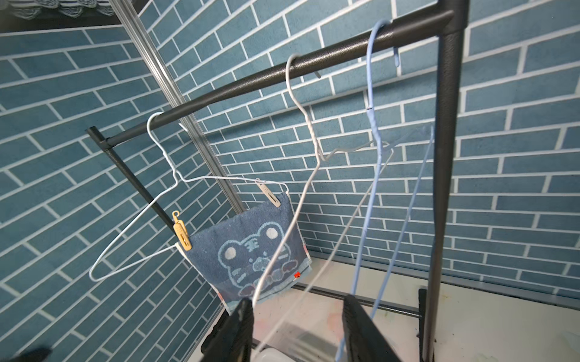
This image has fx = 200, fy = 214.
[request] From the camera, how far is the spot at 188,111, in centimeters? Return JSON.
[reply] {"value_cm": 30.0}
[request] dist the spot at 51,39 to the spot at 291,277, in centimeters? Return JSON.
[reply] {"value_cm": 74.8}
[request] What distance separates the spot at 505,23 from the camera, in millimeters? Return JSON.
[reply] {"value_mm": 286}
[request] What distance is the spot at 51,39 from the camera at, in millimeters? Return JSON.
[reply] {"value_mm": 448}
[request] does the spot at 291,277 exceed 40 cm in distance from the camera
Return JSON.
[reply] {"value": true}
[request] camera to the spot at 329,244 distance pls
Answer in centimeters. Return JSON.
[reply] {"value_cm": 74.4}
